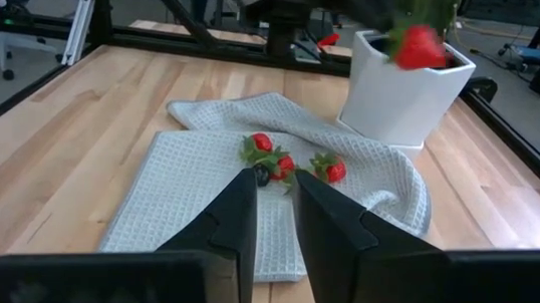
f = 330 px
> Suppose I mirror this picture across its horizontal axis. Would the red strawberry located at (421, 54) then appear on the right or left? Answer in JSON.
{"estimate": "right"}
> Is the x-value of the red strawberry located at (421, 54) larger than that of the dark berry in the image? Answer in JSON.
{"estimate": "yes"}
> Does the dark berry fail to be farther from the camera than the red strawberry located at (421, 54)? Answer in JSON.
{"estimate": "no"}
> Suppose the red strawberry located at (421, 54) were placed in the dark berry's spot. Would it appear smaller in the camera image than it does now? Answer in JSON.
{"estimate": "yes"}
